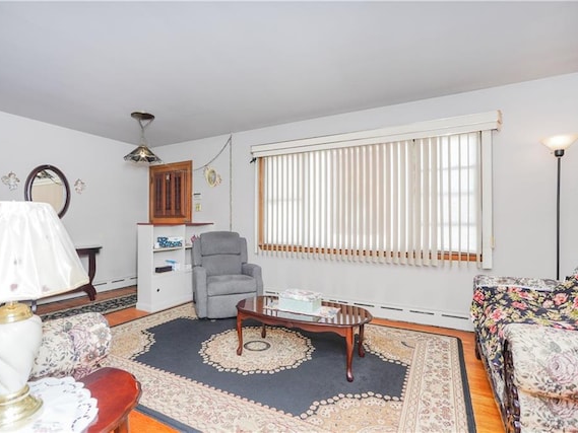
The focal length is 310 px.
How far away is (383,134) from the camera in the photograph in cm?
353

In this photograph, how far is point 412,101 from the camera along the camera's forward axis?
3.48 meters

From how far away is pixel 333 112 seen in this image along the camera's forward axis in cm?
379

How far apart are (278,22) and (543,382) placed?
2.42 metres

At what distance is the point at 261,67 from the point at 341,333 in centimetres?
226

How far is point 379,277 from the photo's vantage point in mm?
3654

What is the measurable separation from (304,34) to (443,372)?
2.69 meters

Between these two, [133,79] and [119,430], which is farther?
[133,79]

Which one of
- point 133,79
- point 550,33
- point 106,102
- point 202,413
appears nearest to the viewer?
point 202,413

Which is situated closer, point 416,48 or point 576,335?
point 576,335

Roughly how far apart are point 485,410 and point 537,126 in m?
2.59

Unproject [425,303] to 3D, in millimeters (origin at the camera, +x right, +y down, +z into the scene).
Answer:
(1490, 960, 3435)

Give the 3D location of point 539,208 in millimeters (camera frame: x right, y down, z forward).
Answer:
(2370, -77, 3002)

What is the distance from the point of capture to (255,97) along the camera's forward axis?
331 centimetres

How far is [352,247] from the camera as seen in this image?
12.3ft

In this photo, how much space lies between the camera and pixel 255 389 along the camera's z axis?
207 centimetres

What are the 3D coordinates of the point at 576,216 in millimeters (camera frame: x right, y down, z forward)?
(2592, 0, 2878)

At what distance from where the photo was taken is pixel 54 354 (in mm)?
1279

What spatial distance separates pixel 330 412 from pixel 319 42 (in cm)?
252

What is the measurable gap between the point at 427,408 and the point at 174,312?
2894mm

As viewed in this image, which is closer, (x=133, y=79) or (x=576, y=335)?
(x=576, y=335)

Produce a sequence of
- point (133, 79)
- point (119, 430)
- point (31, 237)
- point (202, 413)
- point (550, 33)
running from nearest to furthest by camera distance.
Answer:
1. point (31, 237)
2. point (119, 430)
3. point (202, 413)
4. point (550, 33)
5. point (133, 79)

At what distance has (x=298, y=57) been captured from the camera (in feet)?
8.20
